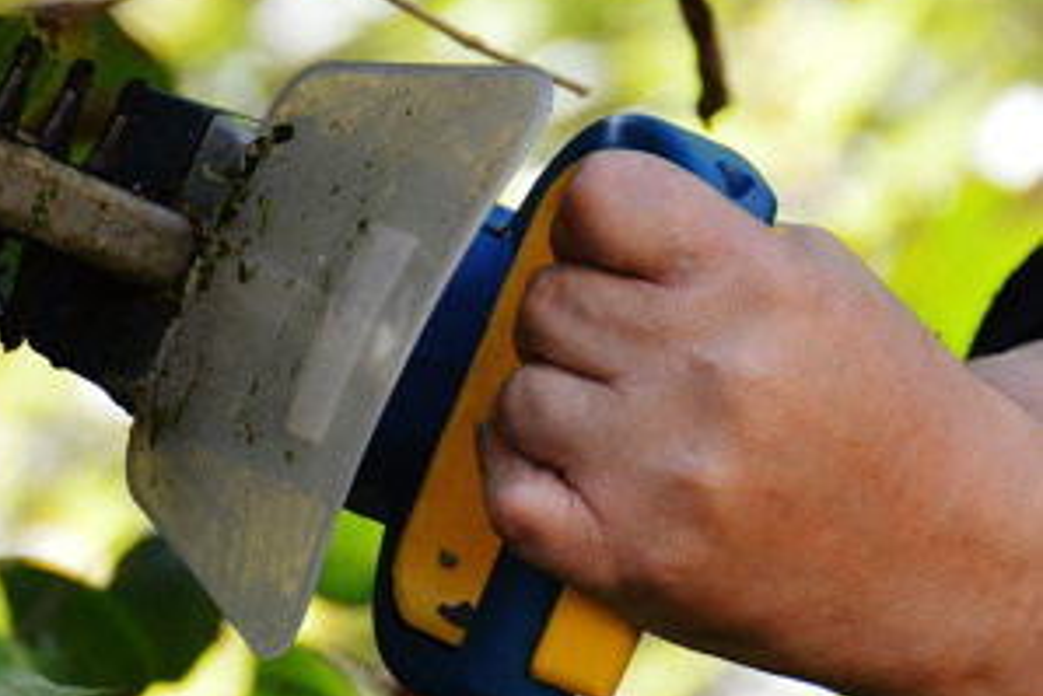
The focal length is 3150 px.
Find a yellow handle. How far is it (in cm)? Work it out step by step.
Pixel: (463, 515)
Opposite edges: (533, 676), (547, 194)
Size in pixels = √((547 − 533)² + (676 − 194)²) = 482 px
Physical size ≈ 12.1 cm
Distance from the camera = focal length × physical size ÷ size in pixels = 3150 × 12.1 ÷ 482 = 79.1 cm
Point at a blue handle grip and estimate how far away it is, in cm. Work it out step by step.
Pixel: (428, 410)
Opposite edges: (421, 690), (596, 124)
Size in pixels = √((596 − 421)² + (690 − 124)²) = 592 px
Physical size ≈ 14.8 cm
Distance from the camera = focal length × physical size ÷ size in pixels = 3150 × 14.8 ÷ 592 = 78.8 cm
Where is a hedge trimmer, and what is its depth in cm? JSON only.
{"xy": [176, 281], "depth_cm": 79.5}
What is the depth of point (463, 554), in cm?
78.8
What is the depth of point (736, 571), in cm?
75.3
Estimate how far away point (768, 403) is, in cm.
75.0
